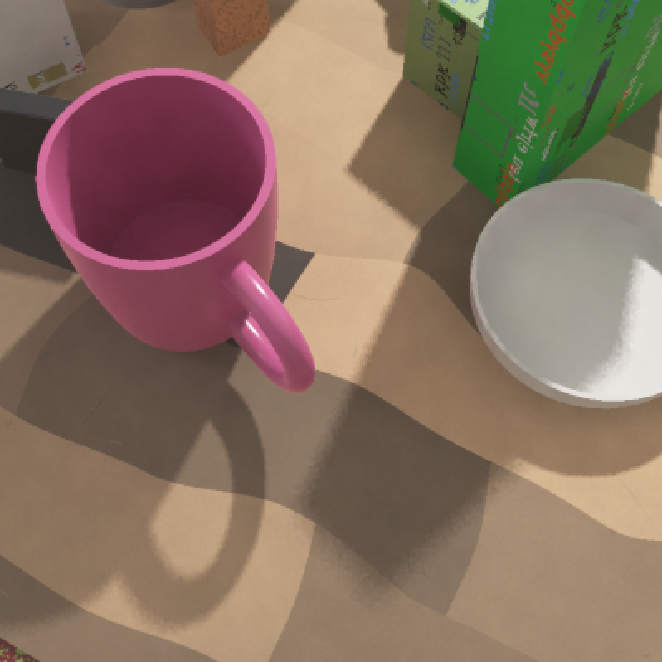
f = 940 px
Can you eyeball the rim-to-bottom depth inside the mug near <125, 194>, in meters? 0.071
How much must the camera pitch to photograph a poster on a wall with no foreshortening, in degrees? 67
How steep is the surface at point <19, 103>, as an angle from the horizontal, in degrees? 1
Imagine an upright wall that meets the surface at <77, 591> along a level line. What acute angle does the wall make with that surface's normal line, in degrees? 0
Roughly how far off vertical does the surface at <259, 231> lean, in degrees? 1
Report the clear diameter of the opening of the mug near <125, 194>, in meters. 0.070
